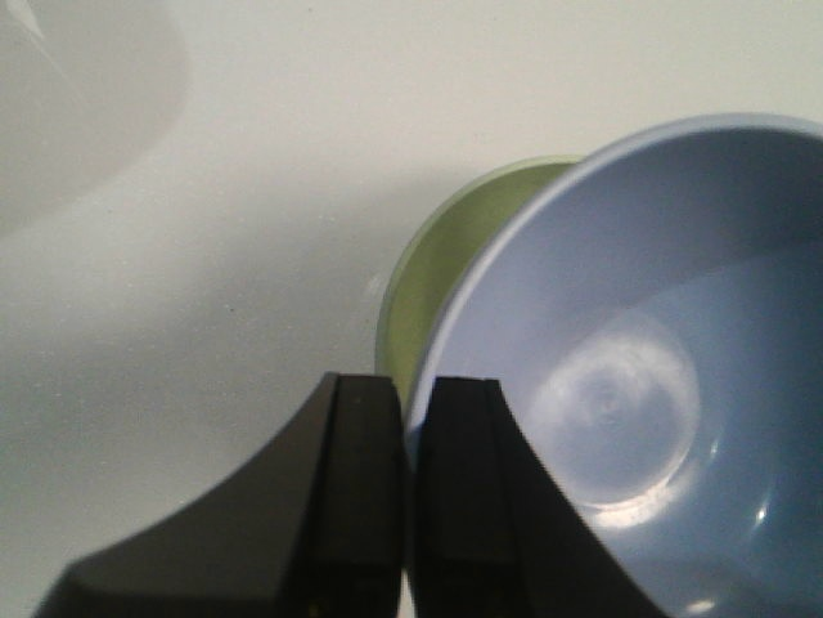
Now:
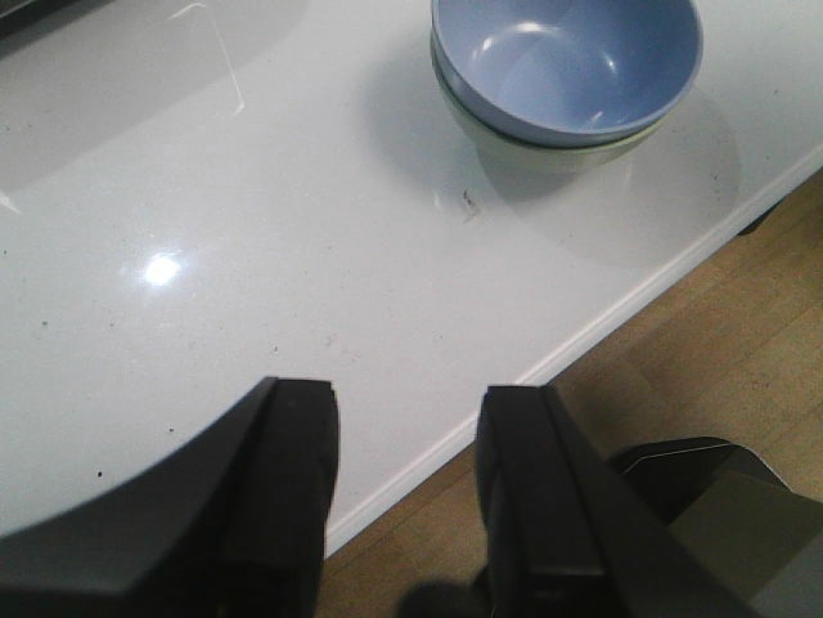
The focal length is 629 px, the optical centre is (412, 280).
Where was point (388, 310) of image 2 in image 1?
out of view
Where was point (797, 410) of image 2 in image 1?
hidden
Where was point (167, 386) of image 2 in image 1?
out of view
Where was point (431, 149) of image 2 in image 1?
hidden
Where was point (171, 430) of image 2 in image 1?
out of view
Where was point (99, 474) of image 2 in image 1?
out of view
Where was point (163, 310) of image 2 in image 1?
out of view
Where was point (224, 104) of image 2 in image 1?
[24, 291]
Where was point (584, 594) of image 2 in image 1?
on the gripper
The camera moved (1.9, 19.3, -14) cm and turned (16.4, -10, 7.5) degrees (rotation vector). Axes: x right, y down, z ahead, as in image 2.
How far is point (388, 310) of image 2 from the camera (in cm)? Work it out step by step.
Match in image 1: out of view, so can't triangulate
Depth ≈ 32.9 cm
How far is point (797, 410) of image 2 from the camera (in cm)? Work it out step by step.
Match in image 1: hidden, so can't triangulate
Depth ≈ 100.1 cm
